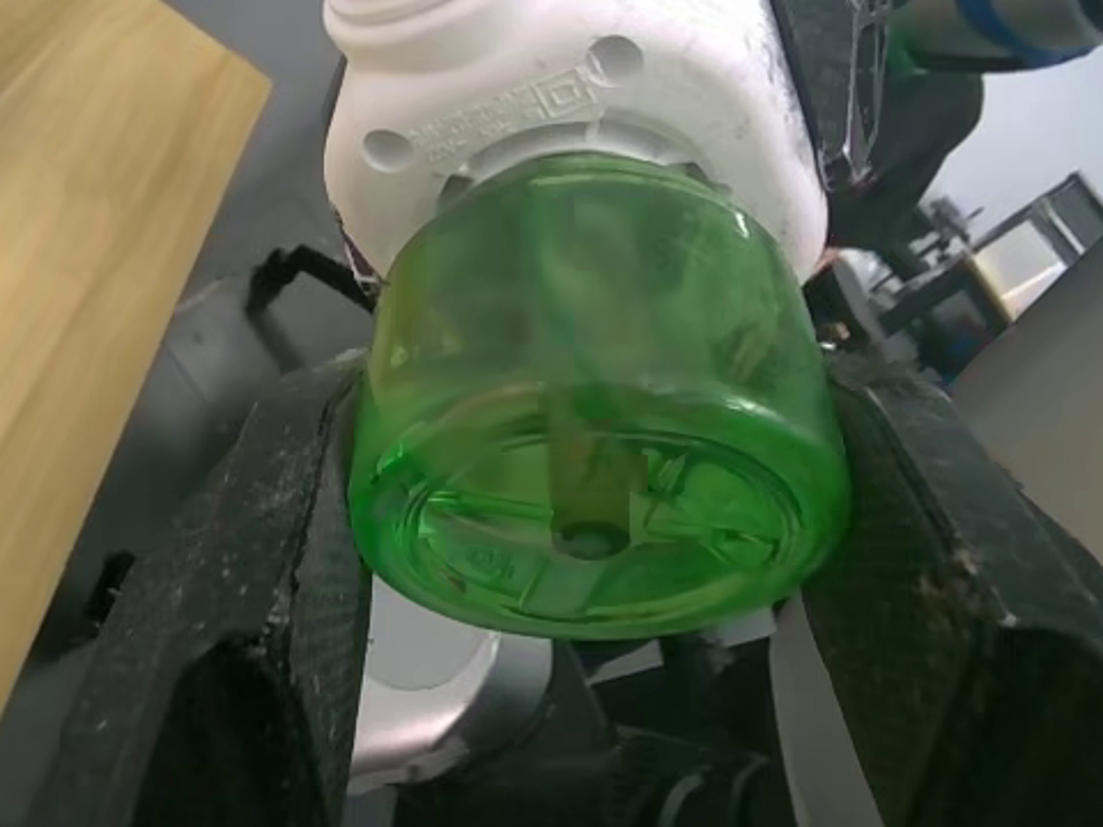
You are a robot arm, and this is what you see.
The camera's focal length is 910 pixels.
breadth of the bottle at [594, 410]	4 cm
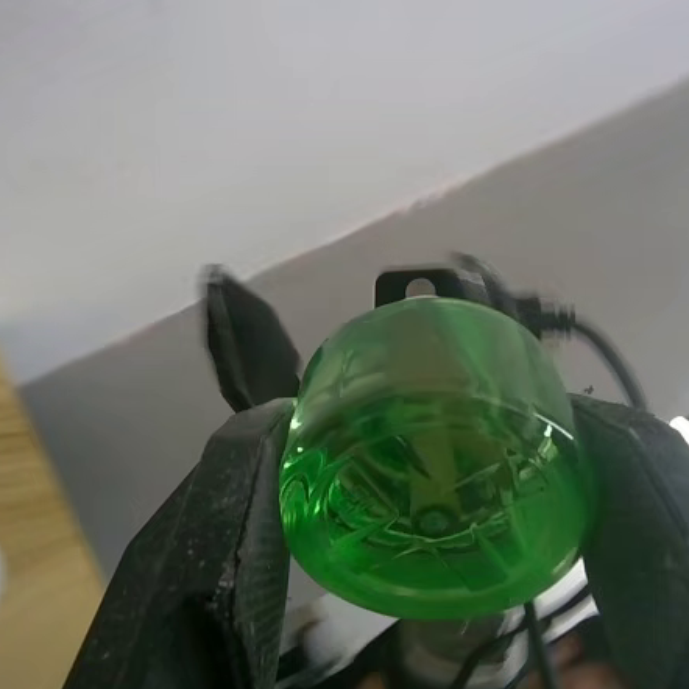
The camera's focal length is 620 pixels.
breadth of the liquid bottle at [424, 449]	4 cm
